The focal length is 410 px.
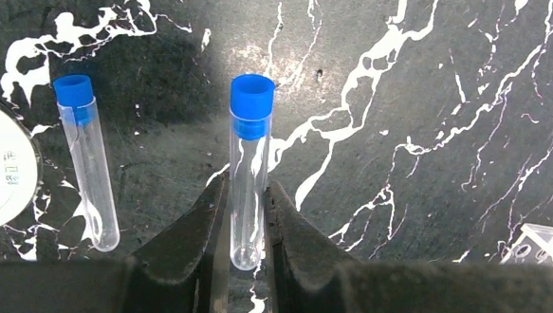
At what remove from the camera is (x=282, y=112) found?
0.18 m

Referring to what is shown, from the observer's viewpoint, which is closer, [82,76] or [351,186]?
[82,76]

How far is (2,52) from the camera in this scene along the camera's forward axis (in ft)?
0.46

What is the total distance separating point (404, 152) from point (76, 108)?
0.15m

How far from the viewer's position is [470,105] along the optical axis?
0.21 metres

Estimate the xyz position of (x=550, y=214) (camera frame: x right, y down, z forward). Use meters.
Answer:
(0.175, 0.037, 0.272)

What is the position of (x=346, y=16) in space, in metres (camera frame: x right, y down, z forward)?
(0.028, -0.057, 0.165)

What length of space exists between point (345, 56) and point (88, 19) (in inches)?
4.04

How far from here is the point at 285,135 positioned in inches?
7.41

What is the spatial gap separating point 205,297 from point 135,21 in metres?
0.11

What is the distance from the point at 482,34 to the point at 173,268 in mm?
177

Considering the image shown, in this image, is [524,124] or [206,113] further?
[524,124]

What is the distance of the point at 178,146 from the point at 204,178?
0.069ft

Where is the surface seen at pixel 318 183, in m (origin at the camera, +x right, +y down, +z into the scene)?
(0.021, 0.013, 0.209)

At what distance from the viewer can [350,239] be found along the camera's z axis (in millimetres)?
237

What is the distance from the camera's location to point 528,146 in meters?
0.23

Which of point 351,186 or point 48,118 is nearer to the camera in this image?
point 48,118

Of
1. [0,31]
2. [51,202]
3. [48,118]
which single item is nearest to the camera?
[0,31]

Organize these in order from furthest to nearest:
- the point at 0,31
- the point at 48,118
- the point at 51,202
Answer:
the point at 51,202, the point at 48,118, the point at 0,31

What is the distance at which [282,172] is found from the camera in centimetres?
19.9

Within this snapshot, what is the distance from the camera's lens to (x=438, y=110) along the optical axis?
203 mm

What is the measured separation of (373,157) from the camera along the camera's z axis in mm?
209

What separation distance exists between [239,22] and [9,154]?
0.344 feet
